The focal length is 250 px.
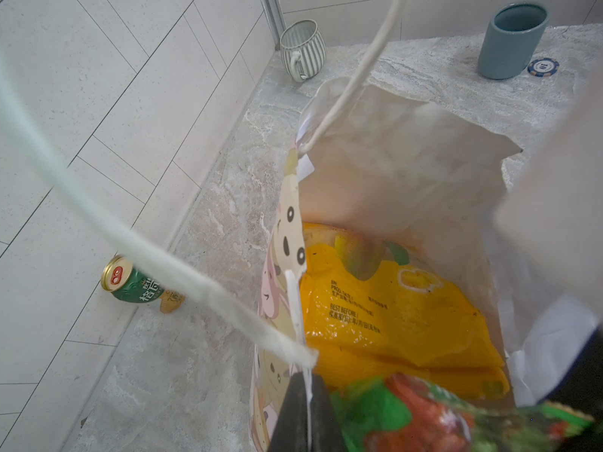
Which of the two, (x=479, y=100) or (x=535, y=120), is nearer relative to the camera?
(x=535, y=120)

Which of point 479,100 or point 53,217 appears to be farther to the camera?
point 479,100

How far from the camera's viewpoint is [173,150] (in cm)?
50.8

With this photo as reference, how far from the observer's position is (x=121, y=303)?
45.7 centimetres

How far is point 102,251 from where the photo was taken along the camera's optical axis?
42.0 centimetres

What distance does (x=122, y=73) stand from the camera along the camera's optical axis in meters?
0.410

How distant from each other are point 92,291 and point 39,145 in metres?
0.215

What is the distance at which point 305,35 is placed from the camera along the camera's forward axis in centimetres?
60.7

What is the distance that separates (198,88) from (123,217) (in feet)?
0.928

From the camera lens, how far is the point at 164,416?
0.360 m

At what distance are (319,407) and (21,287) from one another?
46.8 cm

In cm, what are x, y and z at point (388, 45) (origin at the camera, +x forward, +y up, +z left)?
(58.6, 37.7, -19.6)

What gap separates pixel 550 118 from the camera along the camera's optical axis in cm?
39.7

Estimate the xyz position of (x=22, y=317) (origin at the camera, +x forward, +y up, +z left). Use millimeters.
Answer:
(341, -118, 385)

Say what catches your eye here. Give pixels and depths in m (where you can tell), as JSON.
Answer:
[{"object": "paper bag", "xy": [403, 164]}, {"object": "poker chip", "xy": [542, 66], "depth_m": 0.442}, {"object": "green-and-red packet", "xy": [422, 414]}, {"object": "yellow-orange packet", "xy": [394, 313]}, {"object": "blue-grey cup", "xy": [512, 38], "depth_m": 0.408}]

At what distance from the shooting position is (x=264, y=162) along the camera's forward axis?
533mm

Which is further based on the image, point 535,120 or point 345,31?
point 345,31

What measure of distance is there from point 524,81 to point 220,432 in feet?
2.300
